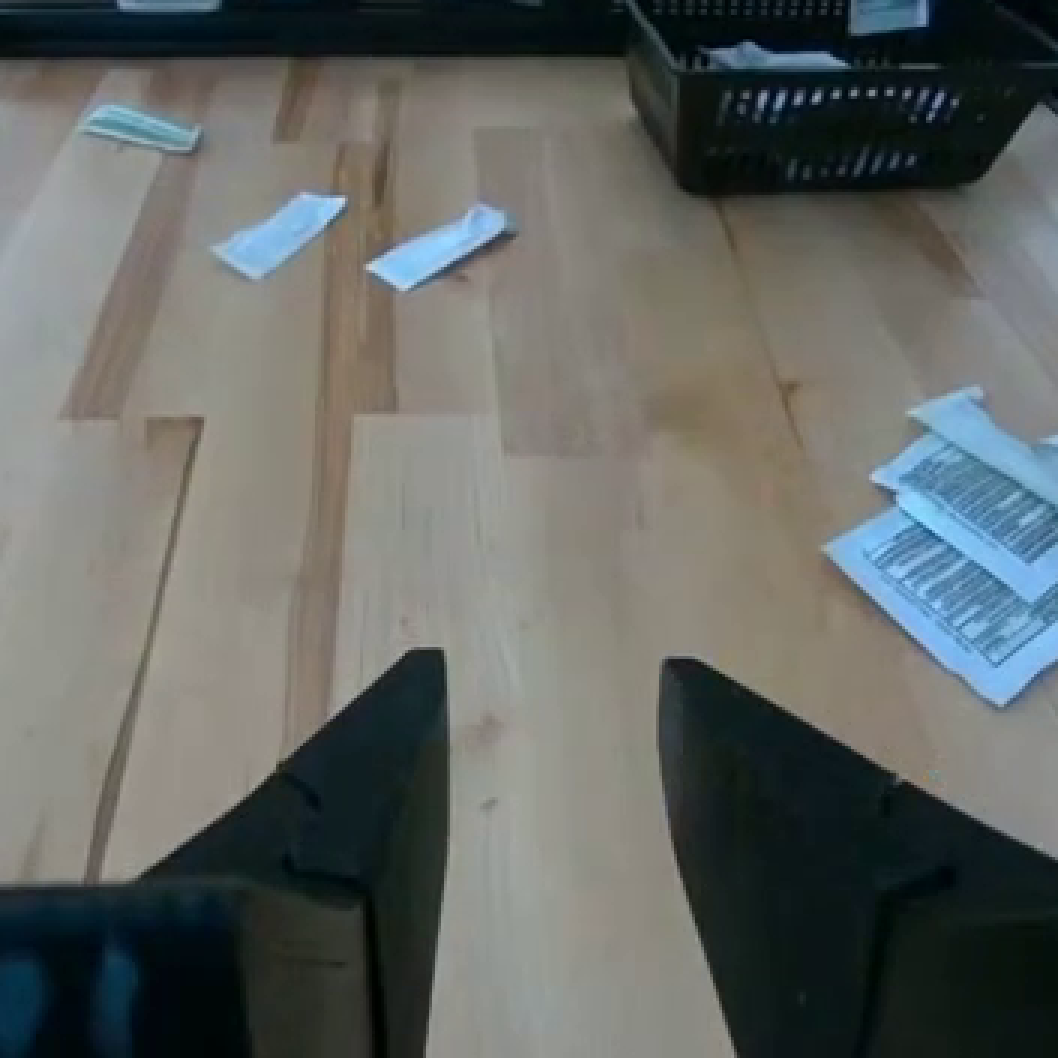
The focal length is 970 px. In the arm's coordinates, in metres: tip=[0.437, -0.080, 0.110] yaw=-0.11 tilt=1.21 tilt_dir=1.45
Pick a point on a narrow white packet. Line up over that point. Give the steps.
Narrow white packet: pixel (259, 247)
Spot straight below the gripper: (514, 1039)
Offset right in the image: about -0.088 m
Offset up in the image: about 0.263 m
Image right, in the arm's axes = (cos(yaw), sin(yaw)) = (cos(-0.11), sin(-0.11)) = (0.994, -0.110)
Image up, in the arm's axes = (-sin(yaw), cos(yaw)) = (0.110, 0.994)
Move = offset right * image right + offset up * image up = -0.088 * (0.994, -0.110) + 0.263 * (0.110, 0.994) = (-0.059, 0.271) m
New position = tip + move = (0.437, -0.080) + (-0.059, 0.271) = (0.378, 0.191) m
Length of the move = sqrt((-0.059)^2 + 0.271^2) = 0.277 m
Lined up to begin with (within 0.02 m)? 0.277 >= 0.02, so no
